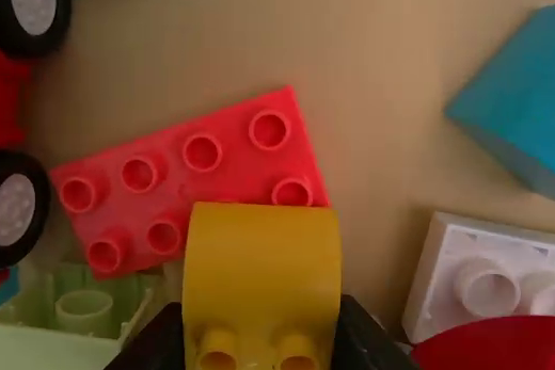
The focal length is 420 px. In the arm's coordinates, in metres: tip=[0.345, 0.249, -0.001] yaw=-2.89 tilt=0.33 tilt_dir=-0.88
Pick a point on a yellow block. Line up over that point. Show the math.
Yellow block: pixel (263, 257)
Spot straight below the gripper: (259, 322)
Offset right in the image ≈ 0.002 m
Offset up in the image ≈ 0.019 m
Image right, in the arm's axes = (cos(yaw), sin(yaw)) = (cos(-2.89), sin(-2.89)) = (-0.969, -0.249)
Image up, in the arm's axes = (-sin(yaw), cos(yaw)) = (0.249, -0.969)
Move = offset right · image right + offset up · image up = 0.002 · (-0.969, -0.249) + 0.019 · (0.249, -0.969) = (0.003, -0.019) m
Target = tip + move = (0.345, 0.249) + (0.003, -0.019) = (0.348, 0.230) m
Length of the move = √(0.003² + (-0.019)²) = 0.019 m
Lined up before moving (within 0.02 m)? 0.019 < 0.02, so yes
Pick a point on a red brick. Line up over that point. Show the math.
Red brick: pixel (179, 179)
Spot straight below the gripper: (259, 322)
Offset right in the image ≈ -0.020 m
Offset up in the image ≈ 0.032 m
Image right, in the arm's axes = (cos(yaw), sin(yaw)) = (cos(-2.89), sin(-2.89)) = (-0.969, -0.249)
Image up, in the arm's axes = (-sin(yaw), cos(yaw)) = (0.249, -0.969)
Move = offset right · image right + offset up · image up = -0.020 · (-0.969, -0.249) + 0.032 · (0.249, -0.969) = (0.027, -0.026) m
Target = tip + move = (0.345, 0.249) + (0.027, -0.026) = (0.372, 0.223) m
Length of the move = √(0.027² + (-0.026)²) = 0.037 m
Lined up before moving (within 0.02 m)? 0.037 ≥ 0.02, so no
